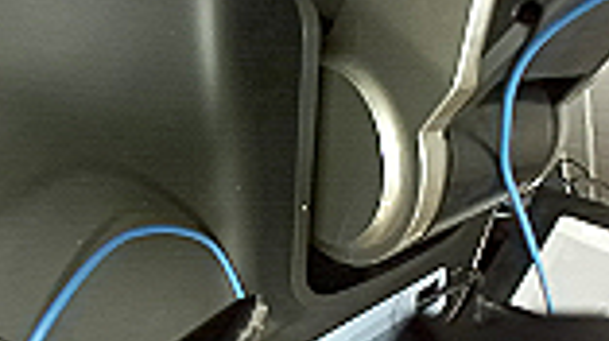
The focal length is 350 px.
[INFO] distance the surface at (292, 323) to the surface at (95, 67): 19.8 cm
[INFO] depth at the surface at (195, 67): 17.7 cm
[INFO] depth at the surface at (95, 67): 15.1 cm
